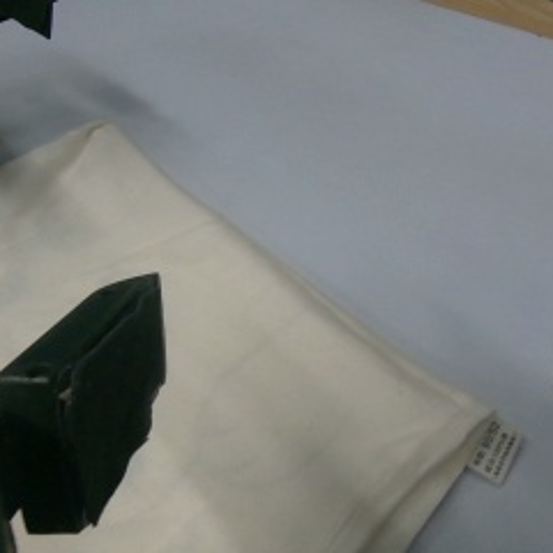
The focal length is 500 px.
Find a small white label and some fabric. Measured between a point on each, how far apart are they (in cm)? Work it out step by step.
Small white label: pixel (496, 452), depth ≈ 16.5 cm
Fabric: pixel (302, 457), depth ≈ 17.1 cm
Offset across the image ≈ 6.4 cm
Depth offset = 17.1 - 16.5 = 0.6 cm
Distance = √(offset across the image² + depth offset²) = √(6.4² + 0.6²) = 6.4 cm
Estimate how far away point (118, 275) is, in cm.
23.6
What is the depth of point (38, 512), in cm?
6.4
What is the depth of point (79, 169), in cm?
29.4
